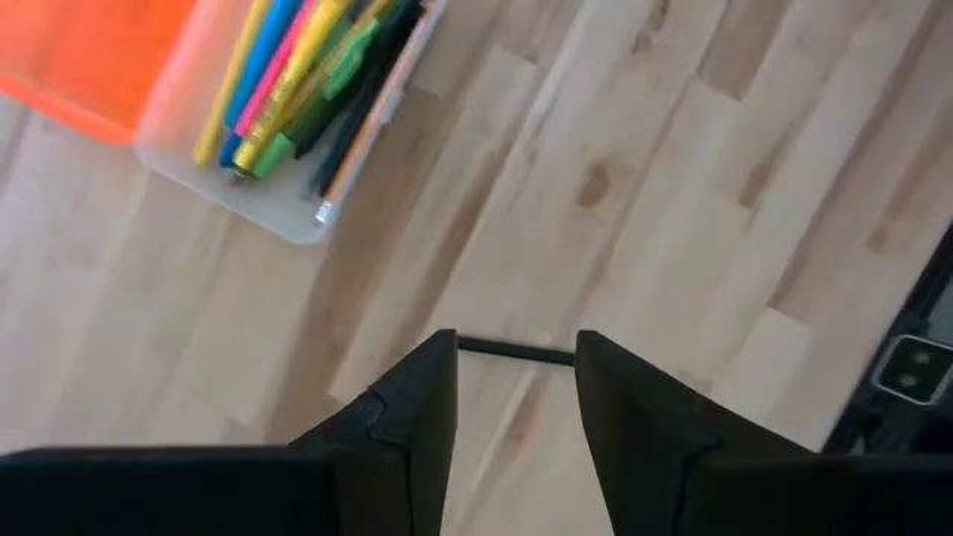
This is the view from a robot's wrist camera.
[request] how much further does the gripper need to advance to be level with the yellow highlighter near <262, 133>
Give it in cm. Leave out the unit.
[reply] 23.3
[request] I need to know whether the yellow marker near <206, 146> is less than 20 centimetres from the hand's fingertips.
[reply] no
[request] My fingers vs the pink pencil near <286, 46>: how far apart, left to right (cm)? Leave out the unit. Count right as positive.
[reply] -13.7
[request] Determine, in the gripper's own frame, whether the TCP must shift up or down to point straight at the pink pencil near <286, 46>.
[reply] up
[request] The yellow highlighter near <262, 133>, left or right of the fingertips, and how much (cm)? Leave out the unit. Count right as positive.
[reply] -15.5
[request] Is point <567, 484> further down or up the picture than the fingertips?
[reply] down
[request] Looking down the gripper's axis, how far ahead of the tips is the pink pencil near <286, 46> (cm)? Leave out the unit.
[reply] 24.5
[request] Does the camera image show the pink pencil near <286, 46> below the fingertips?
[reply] no
